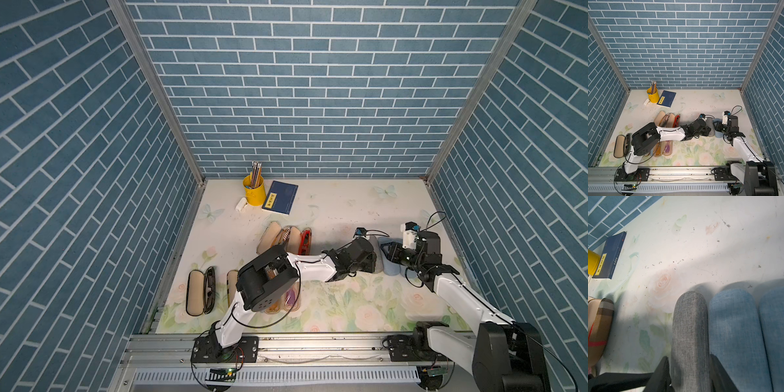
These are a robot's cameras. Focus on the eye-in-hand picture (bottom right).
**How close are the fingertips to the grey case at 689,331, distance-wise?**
Approximately 5.8 centimeters.

